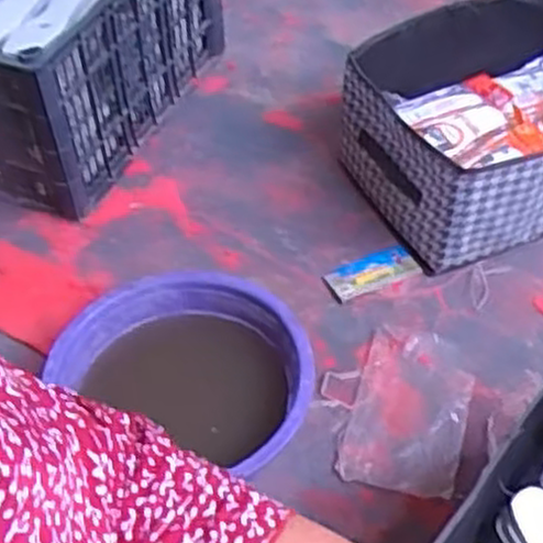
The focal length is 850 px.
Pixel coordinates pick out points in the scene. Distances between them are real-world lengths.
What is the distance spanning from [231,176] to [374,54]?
0.957 ft

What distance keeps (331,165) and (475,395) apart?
0.456 metres

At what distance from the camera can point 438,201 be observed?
1078 mm

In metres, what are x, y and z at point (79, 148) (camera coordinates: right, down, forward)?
(-0.287, -0.183, 1.263)

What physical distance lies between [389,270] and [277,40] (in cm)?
64.5

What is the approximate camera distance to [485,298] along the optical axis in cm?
113.2

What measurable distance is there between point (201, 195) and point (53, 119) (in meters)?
0.262

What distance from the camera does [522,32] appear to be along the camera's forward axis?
1.321 metres

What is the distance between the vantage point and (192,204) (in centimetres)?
130.2

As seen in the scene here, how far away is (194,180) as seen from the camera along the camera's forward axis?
135.0cm

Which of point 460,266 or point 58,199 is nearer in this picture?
point 460,266

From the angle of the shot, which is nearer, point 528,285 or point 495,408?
point 495,408

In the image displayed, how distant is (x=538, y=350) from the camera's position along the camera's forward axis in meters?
1.059

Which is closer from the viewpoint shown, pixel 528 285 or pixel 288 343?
pixel 288 343

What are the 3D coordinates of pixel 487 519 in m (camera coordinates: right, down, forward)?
(0.197, 0.226, 0.793)

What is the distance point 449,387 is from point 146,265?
0.443 metres

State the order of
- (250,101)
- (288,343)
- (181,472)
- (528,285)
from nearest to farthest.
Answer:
(181,472) → (288,343) → (528,285) → (250,101)

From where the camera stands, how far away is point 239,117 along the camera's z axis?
1.474 m

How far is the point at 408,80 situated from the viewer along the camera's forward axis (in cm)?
140.9

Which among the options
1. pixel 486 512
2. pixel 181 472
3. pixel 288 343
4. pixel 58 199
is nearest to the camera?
pixel 181 472

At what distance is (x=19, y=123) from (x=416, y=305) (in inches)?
24.16

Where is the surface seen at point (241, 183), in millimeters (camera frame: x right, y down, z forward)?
(-47, -138, 1332)

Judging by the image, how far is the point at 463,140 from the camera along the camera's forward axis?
1.256 metres
